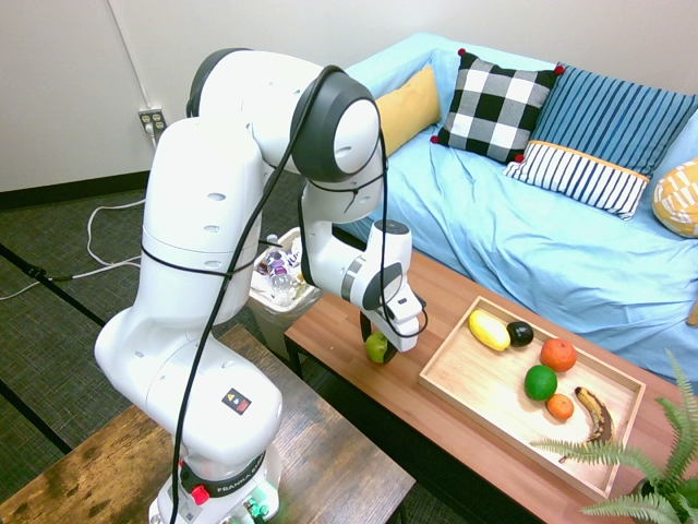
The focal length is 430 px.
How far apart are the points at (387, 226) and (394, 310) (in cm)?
16.8
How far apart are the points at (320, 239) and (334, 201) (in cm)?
16.5
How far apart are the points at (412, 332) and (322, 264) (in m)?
0.240
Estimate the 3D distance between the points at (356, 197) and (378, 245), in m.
0.219
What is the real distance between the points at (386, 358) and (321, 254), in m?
0.326
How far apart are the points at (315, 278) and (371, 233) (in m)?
0.134
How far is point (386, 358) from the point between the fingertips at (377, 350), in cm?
5.3
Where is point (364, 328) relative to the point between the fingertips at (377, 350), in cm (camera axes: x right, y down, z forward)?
-3.1, -5.4, -0.1
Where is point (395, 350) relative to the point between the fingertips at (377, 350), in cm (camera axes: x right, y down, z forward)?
3.4, -1.4, -6.6
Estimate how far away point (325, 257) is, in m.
0.778
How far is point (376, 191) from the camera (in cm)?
57.3
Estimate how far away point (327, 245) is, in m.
0.779
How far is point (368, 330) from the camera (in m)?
1.019
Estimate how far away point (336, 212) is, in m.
0.601
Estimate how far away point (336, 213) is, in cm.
60.3
